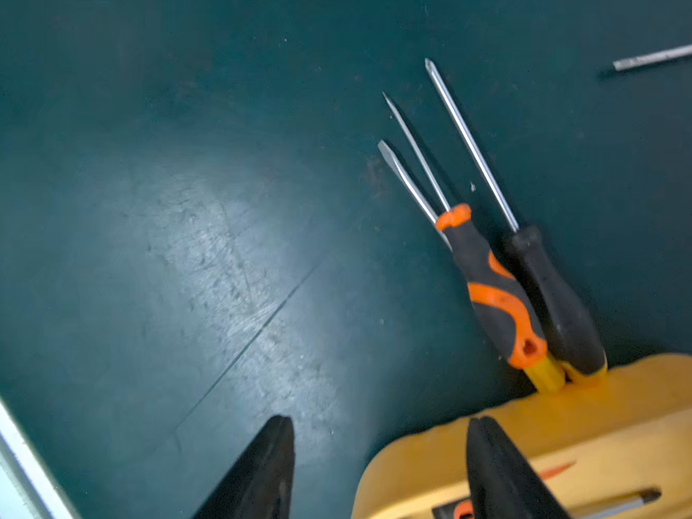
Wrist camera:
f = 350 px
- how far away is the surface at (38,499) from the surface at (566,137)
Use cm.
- 39 centimetres
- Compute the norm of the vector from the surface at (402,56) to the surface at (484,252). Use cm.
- 12 centimetres
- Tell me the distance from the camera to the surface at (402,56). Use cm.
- 20 centimetres
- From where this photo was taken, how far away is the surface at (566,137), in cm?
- 20 centimetres
